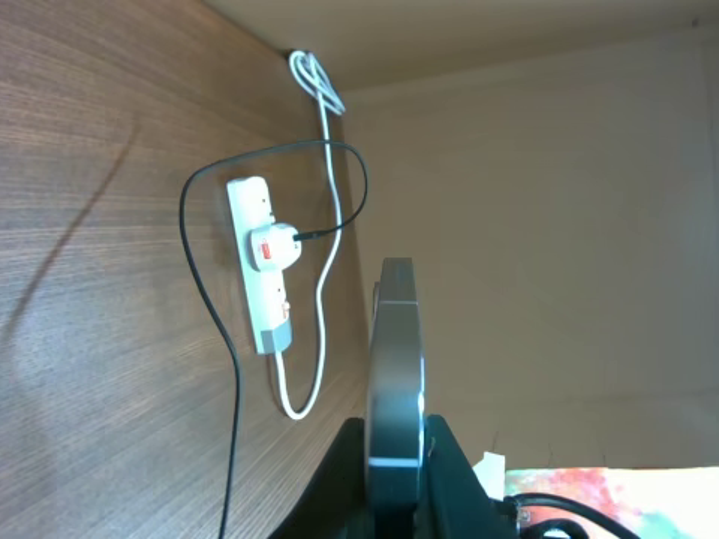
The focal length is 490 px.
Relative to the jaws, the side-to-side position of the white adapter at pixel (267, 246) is 13.4 cm left.
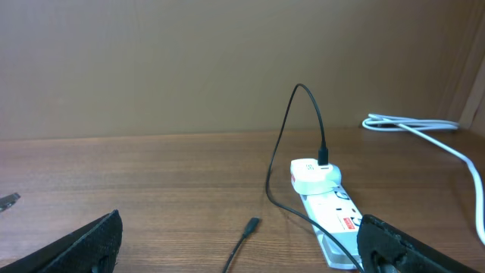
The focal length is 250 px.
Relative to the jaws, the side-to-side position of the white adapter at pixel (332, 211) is 12.0 cm right.
